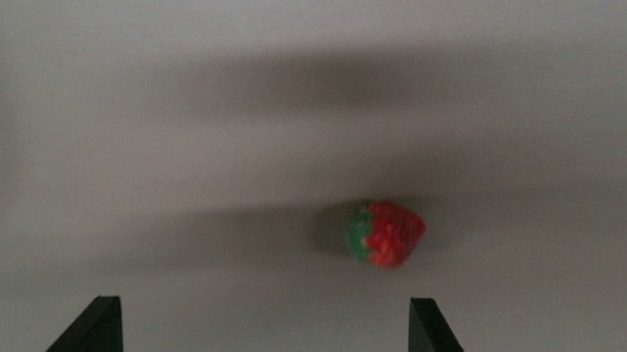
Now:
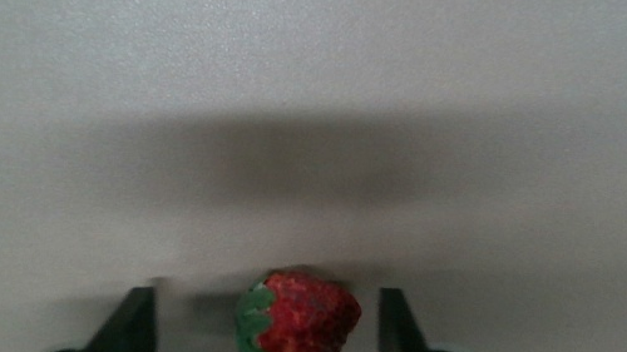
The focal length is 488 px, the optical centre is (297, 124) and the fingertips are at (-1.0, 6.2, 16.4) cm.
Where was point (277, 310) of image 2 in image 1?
[376, 224]
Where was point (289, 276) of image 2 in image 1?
[381, 204]
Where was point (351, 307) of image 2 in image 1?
[421, 224]
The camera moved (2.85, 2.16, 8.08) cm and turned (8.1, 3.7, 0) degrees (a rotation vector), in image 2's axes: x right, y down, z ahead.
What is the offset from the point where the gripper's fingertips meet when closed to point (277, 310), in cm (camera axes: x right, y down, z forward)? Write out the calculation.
In image 1: (376, 224)
Lens distortion: small
Without the rotation = (376, 224) rotated by (-8.1, -3.7, 0) degrees = (346, 297)
Shift in x = 346 - 277 = 69 px
Pixels from centre = 346 - 297 = 49 px
Depth = (focal length * move right - pixels from centre * move ahead) / shift = (488 * 2.85 - 49 * 8.08) / 69 = (1390.8 - 395.92) / 69 = 994.88 / 69 = 14.4 cm
Right of the camera = (x - centre x) * depth / focal length = (277 - 297) * 14.4 / 488 = -0.6 cm
Down from the camera = (y - centre y) * depth / focal length = (310 - 124) * 14.4 / 488 = 5.5 cm
Offset = (right, down, depth) - fingertips = (-0.6, 5.5, 14.4) - (-1.0, 6.2, 16.4) = (0.4, -0.7, -2.0) cm
Between the fingers? yes
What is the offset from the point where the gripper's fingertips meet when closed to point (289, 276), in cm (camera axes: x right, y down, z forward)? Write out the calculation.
In image 1: (381, 204)
Lens distortion: small
Without the rotation = (381, 204) rotated by (-8.1, -3.7, 0) degrees = (351, 276)
Shift in x = 351 - 289 = 62 px
Pixels from centre = 351 - 297 = 54 px
Depth = (focal length * move right - pixels from centre * move ahead) / shift = (488 * 2.85 - 54 * 8.08) / 62 = (1390.8 - 436.32) / 62 = 954.48 / 62 = 15.4 cm
Right of the camera = (x - centre x) * depth / focal length = (289 - 297) * 15.4 / 488 = -0.3 cm
Down from the camera = (y - centre y) * depth / focal length = (276 - 124) * 15.4 / 488 = 4.8 cm
Offset = (right, down, depth) - fingertips = (-0.3, 4.8, 15.4) - (-1.0, 6.2, 16.4) = (0.7, -1.4, -1.0) cm
Between the fingers? maybe
